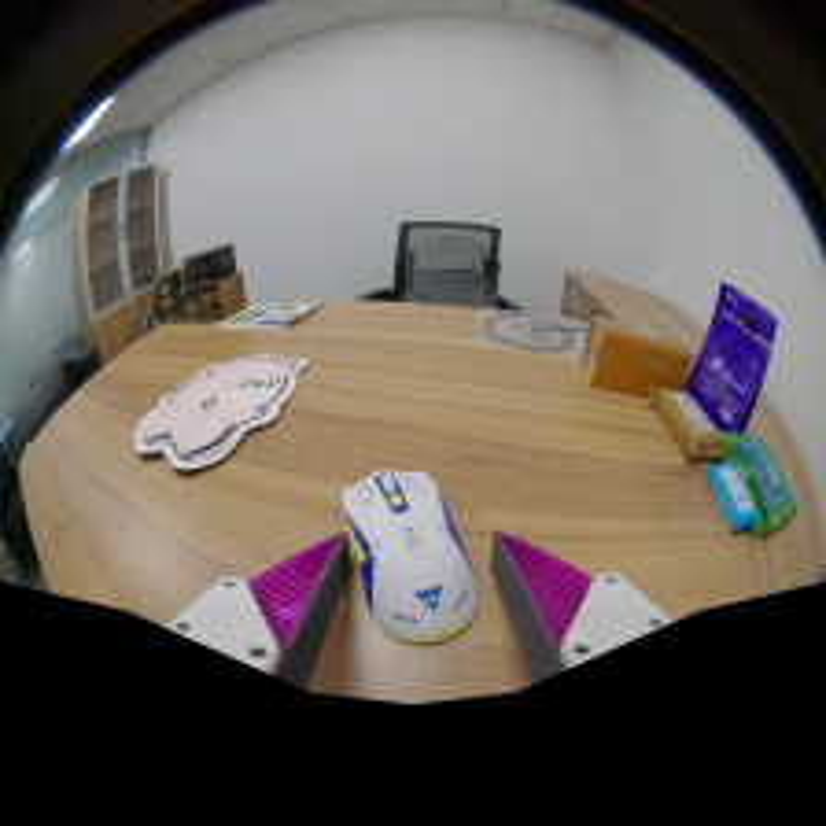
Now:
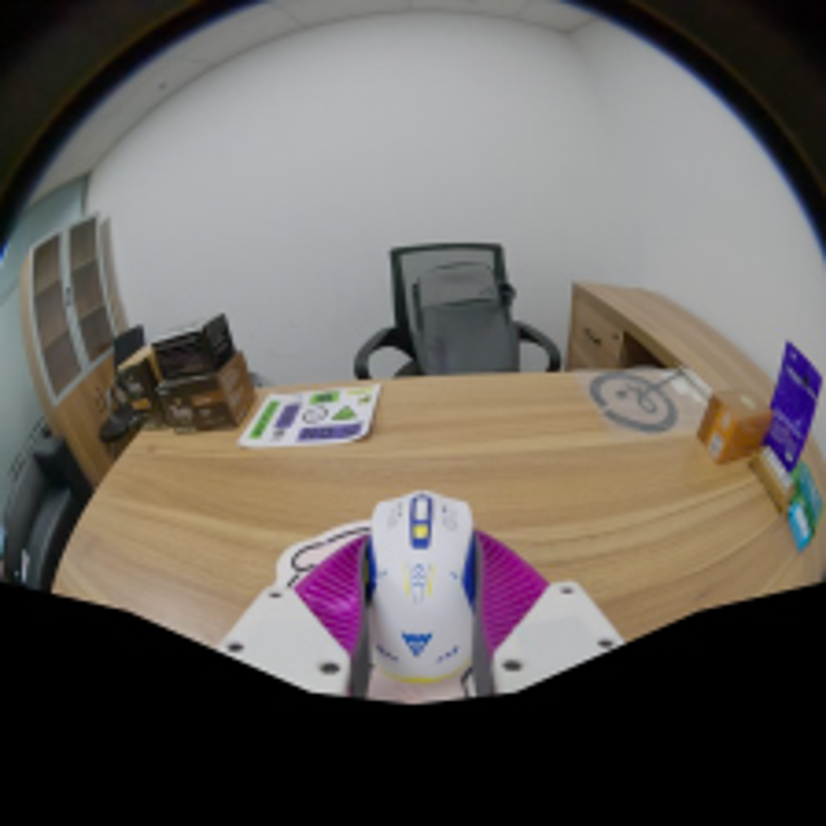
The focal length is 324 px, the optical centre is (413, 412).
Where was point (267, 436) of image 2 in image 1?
[239, 324]
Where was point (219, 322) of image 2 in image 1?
[227, 249]
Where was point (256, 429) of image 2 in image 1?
[234, 320]
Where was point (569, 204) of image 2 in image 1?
[583, 203]
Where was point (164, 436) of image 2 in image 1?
[174, 326]
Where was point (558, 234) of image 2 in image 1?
[569, 229]
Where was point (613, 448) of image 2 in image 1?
[469, 348]
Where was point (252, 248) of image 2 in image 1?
[292, 211]
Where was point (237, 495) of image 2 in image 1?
[202, 348]
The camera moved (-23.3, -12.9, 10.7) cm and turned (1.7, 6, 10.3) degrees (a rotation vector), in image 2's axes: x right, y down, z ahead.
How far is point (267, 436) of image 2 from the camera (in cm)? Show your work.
Match in image 1: (239, 324)
Lens distortion: too large to triangulate
Estimated depth ≈ 43.4 cm
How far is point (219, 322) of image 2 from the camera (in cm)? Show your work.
Match in image 1: (227, 249)
Lens distortion: too large to triangulate
Estimated depth ≈ 41.5 cm
